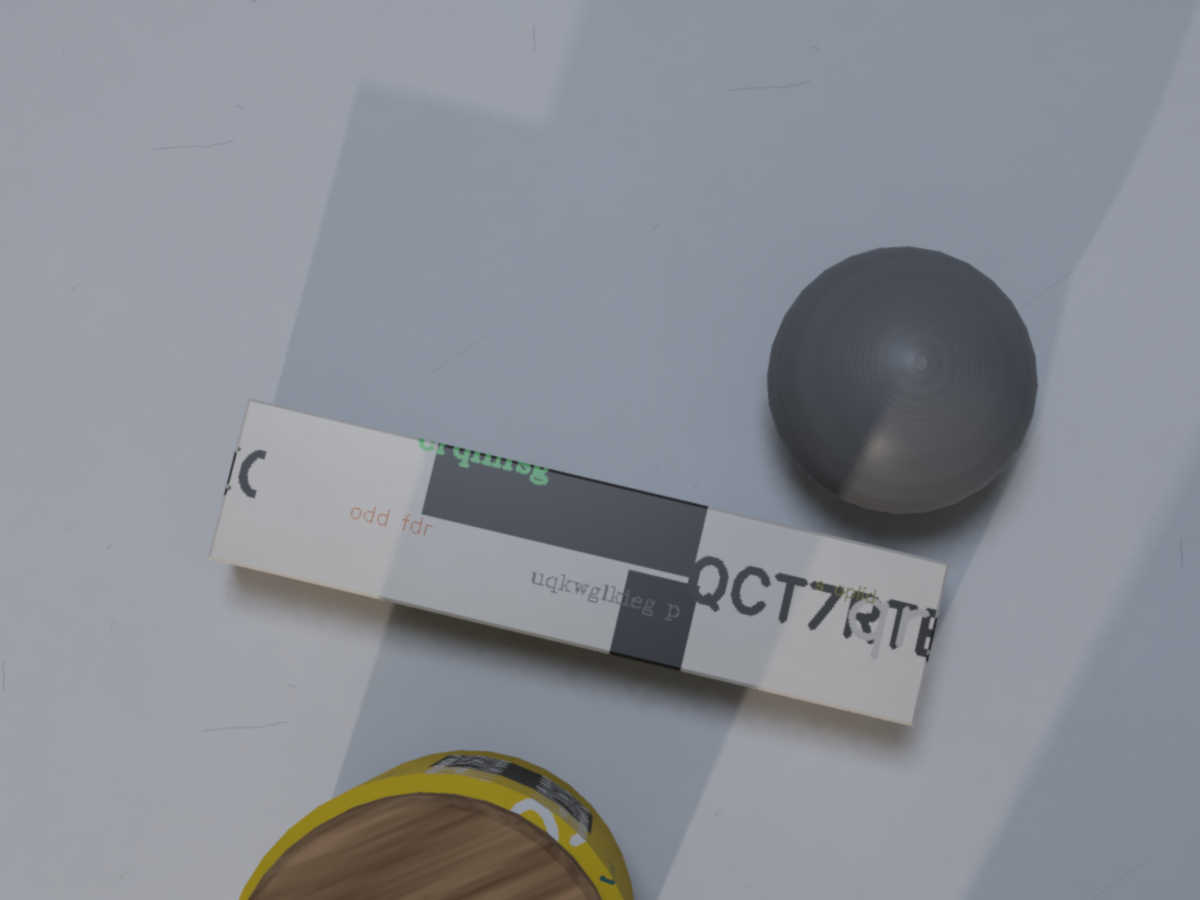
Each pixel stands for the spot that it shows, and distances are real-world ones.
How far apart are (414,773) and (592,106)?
0.21m

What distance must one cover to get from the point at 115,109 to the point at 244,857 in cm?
20.1

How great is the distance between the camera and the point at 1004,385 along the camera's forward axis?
523 millimetres

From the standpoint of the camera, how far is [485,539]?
0.54m

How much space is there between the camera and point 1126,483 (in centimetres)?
58.0

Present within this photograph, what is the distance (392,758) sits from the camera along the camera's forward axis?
574 mm

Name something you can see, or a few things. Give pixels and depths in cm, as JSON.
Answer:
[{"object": "ball", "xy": [902, 380], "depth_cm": 51.6}]

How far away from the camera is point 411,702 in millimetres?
575

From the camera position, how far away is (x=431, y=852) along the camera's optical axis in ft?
1.41

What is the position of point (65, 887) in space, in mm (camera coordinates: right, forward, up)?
(-139, 571, -113)

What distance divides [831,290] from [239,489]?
153 mm

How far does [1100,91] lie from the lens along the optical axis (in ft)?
1.94

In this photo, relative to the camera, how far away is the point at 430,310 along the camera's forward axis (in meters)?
0.58

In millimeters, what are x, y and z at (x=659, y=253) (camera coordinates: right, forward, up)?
(16, 586, 52)

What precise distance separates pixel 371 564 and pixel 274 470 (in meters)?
0.03

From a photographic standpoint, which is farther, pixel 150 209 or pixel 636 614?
pixel 150 209

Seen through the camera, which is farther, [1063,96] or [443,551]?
[1063,96]

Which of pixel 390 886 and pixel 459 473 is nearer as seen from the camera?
pixel 390 886
